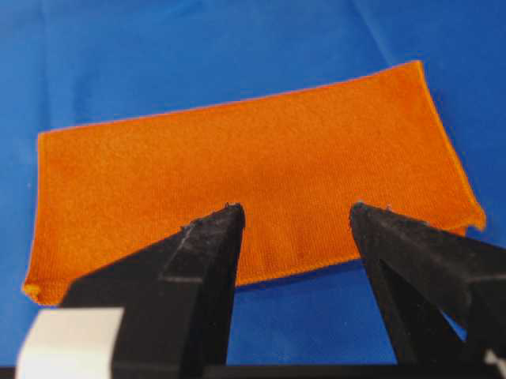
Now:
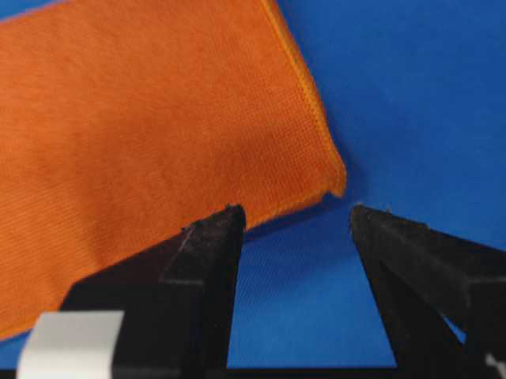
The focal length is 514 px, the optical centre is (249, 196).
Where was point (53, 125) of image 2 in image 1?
[269, 160]
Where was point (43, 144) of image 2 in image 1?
[260, 170]
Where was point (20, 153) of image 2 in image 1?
[245, 173]
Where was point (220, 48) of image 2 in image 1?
[388, 130]
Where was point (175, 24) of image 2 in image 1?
[358, 113]
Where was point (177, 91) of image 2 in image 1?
[356, 152]
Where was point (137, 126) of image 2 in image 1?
[326, 169]
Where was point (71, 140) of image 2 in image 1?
[280, 171]
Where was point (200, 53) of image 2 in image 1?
[374, 131]
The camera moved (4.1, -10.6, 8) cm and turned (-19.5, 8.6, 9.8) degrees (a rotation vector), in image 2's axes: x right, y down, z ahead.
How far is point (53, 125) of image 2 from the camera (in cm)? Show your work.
Same point in image 1: (269, 160)
Lens distortion: small
Without the rotation = (269, 160) rotated by (19.5, -8.6, -9.8) degrees = (166, -24)
Disparity in y = -24 - 125 = -149 px
Pixels from centre = -24 - 196 = -220 px
Depth = (focal length * move down - pixels from centre * move ahead) / disparity = (514 * (-10.6) - (-220) * 8) / (-149) = (-5448.4 - (-1760)) / (-149) = -3688.4 / (-149) = 24.8 cm
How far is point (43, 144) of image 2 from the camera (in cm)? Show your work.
Same point in image 1: (260, 170)
Lens distortion: small
Without the rotation = (260, 170) rotated by (19.5, -8.6, -9.8) degrees = (159, -11)
Disparity in y = -11 - 144 = -155 px
Pixels from centre = -11 - 196 = -207 px
Depth = (focal length * move down - pixels from centre * move ahead) / disparity = (514 * (-10.6) - (-207) * 8) / (-155) = (-5448.4 - (-1656)) / (-155) = -3792.4 / (-155) = 24.5 cm
